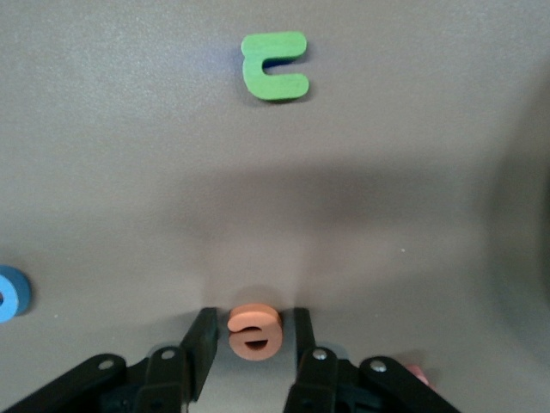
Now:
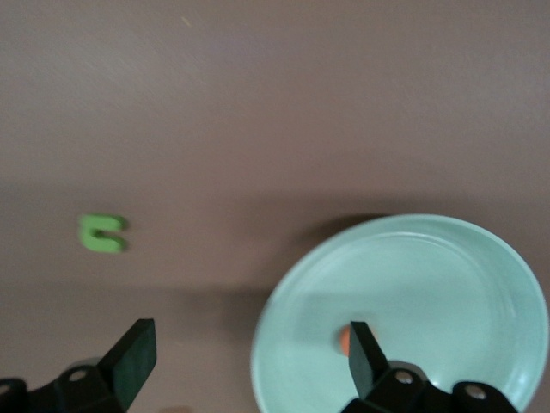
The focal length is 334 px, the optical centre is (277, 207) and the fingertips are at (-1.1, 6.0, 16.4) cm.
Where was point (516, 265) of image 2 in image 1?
out of view
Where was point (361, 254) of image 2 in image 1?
out of view
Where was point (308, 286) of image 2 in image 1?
out of view
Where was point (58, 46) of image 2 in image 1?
out of view
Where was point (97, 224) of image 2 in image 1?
[272, 45]
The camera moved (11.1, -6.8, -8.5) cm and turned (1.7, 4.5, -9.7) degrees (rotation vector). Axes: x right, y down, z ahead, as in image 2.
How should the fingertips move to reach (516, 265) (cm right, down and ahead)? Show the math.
In image 1: out of view, so can't triangulate
Estimated depth ~ 21.0 cm
Right of the camera ~ 15.2 cm
Down from the camera ~ 3.7 cm
Offset = (right, down, depth) - fingertips = (15.2, 3.7, 21.0) - (-1.1, 6.0, 16.4) = (16.3, -2.3, 4.6) cm
If I closed now, would that point be between the fingertips? no
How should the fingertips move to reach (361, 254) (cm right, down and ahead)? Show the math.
In image 1: out of view, so can't triangulate
Estimated depth ~ 22.2 cm
Right of the camera = (x - centre x) * depth / focal length = (361 - 277) * 22.2 / 334 = 5.6 cm
Down from the camera = (y - centre y) * depth / focal length = (254 - 207) * 22.2 / 334 = 3.1 cm
Offset = (right, down, depth) - fingertips = (5.6, 3.1, 22.2) - (-1.1, 6.0, 16.4) = (6.7, -2.9, 5.8) cm
If I closed now, would that point be between the fingertips? no
